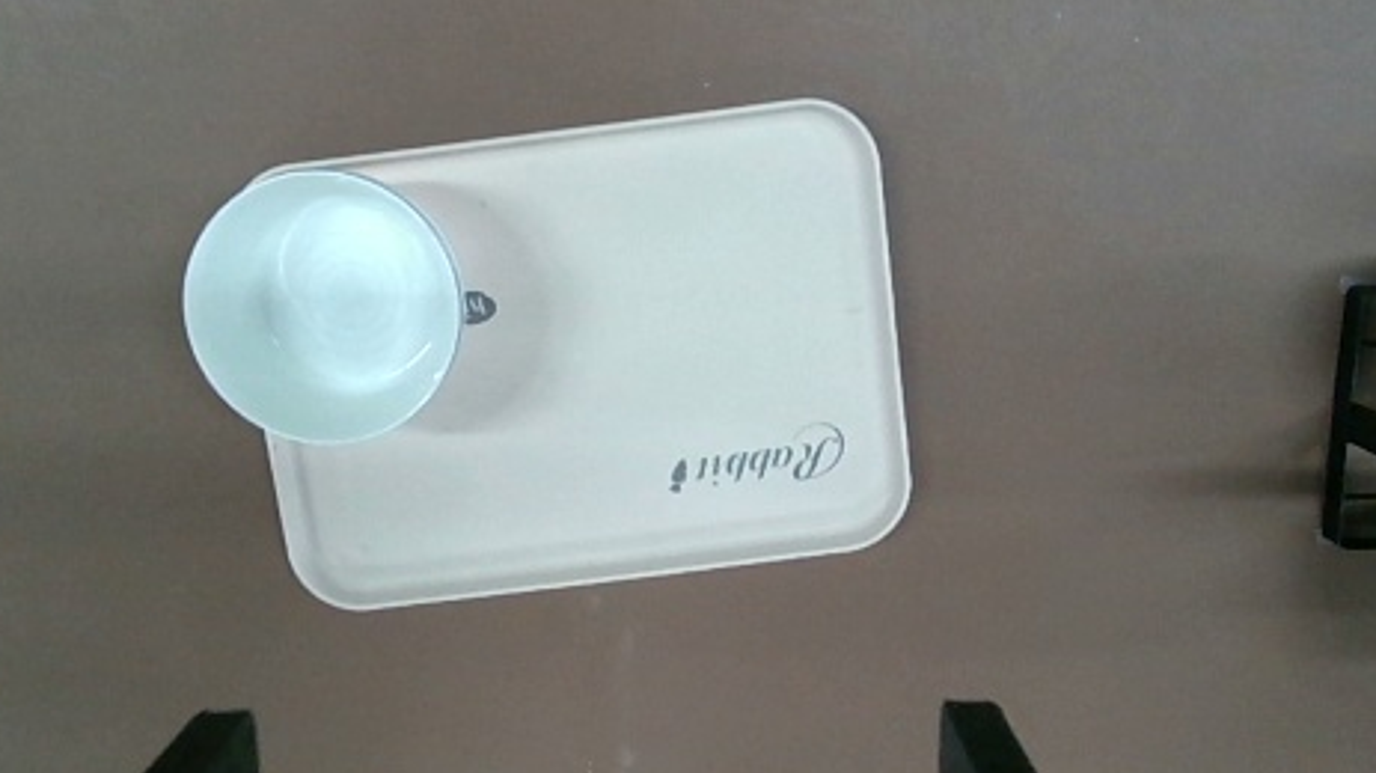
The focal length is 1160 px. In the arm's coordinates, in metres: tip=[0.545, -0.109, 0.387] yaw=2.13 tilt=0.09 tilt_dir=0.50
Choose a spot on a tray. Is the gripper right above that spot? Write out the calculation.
Tray: pixel (670, 373)
Going straight down, the gripper lands at: (660, 280)
Gap right in the image ≈ 0.003 m
Gap up in the image ≈ -0.046 m
Image right, in the arm's axes = (cos(yaw), sin(yaw)) = (cos(2.13), sin(2.13)) = (-0.531, 0.848)
Image up, in the arm's axes = (-sin(yaw), cos(yaw)) = (-0.848, -0.531)
Move = gap right × image right + gap up × image up = 0.003 × (-0.531, 0.848) + (-0.046) × (-0.848, -0.531) = (0.037, 0.027) m
Goal = tip + move = (0.545, -0.109) + (0.037, 0.027) = (0.582, -0.082) m
Distance to move = √(0.037² + 0.027²) = 0.046 m
Lined up (within 0.02 m)? 0.046 ≥ 0.02, so no
